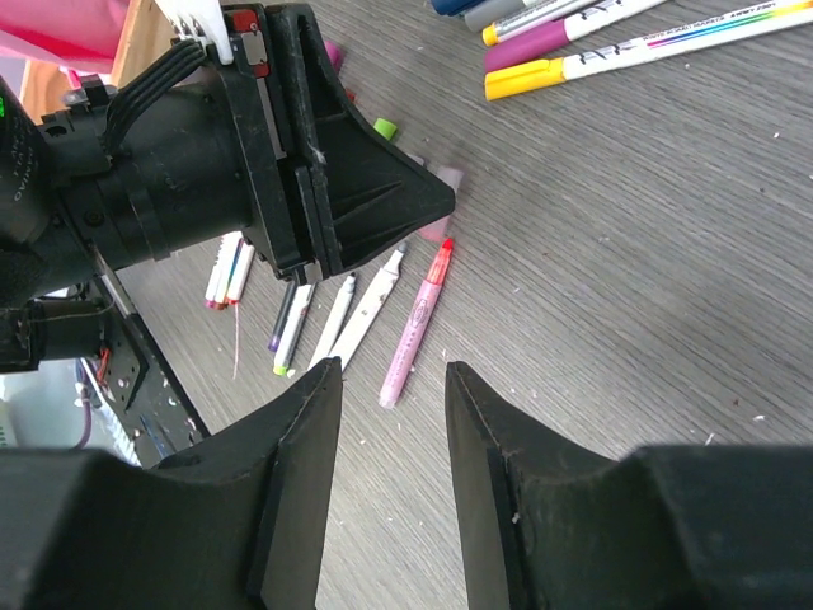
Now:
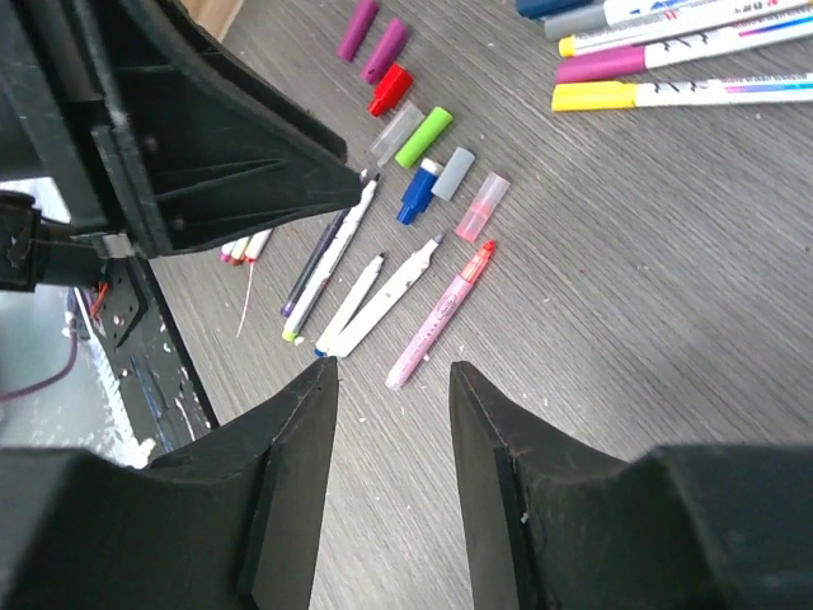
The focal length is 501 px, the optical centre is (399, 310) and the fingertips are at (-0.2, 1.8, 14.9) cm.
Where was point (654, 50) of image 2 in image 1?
[573, 21]
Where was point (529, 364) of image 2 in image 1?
[510, 357]
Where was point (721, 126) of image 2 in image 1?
[652, 82]
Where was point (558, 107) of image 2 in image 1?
[493, 95]
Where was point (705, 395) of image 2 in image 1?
[690, 359]
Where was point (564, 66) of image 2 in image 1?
[491, 54]
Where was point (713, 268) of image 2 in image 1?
[672, 227]
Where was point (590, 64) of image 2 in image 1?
[515, 47]
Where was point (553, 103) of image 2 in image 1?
[487, 92]
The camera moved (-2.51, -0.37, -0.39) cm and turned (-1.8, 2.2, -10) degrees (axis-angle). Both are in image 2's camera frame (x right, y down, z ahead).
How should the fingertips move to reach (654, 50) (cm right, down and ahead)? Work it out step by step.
Same point in image 1: (573, 21)
Lens distortion: small
With the camera's turn undone = (573, 21) rotated by (1.8, -2.2, 10) degrees = (603, 37)
Parallax in x = 603 - 654 = -51 px
Pixels from centre = 603 - 399 = 204 px
Depth = (focal length · move right - pixels from centre · move ahead) / parallax = (501 · (-2.51) - 204 · (-0.39)) / (-51) = (-1257.51 - (-79.56)) / (-51) = -1177.95 / (-51) = 23.1 cm
Right of the camera ≈ 11.9 cm
Down from the camera ≈ -12.2 cm
From the fingertips = (right, down, depth) - fingertips = (11.9, -12.2, 23.1) - (-0.2, 1.8, 14.9) = (12.1, -14.0, 8.2) cm
Between the fingers? no
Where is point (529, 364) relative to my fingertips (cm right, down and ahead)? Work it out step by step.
Same point in image 1: (510, 357)
Lens distortion: small
With the camera's turn undone = (510, 357) rotated by (1.8, -2.2, 10) degrees = (481, 358)
Parallax in x = 481 - 529 = -48 px
Pixels from centre = 481 - 399 = 82 px
Depth = (focal length · move right - pixels from centre · move ahead) / parallax = (501 · (-2.51) - 82 · (-0.39)) / (-48) = (-1257.51 - (-31.98)) / (-48) = -1225.53 / (-48) = 25.5 cm
Right of the camera = (x - centre x) · depth / focal length = (529 - 399) · 25.5 / 501 = 6.6 cm
Down from the camera = (y - centre y) · depth / focal length = (364 - 310) · 25.5 / 501 = 2.7 cm
From the fingertips = (right, down, depth) - fingertips = (6.6, 2.7, 25.5) - (-0.2, 1.8, 14.9) = (6.8, 0.9, 10.6) cm
Between the fingers? no
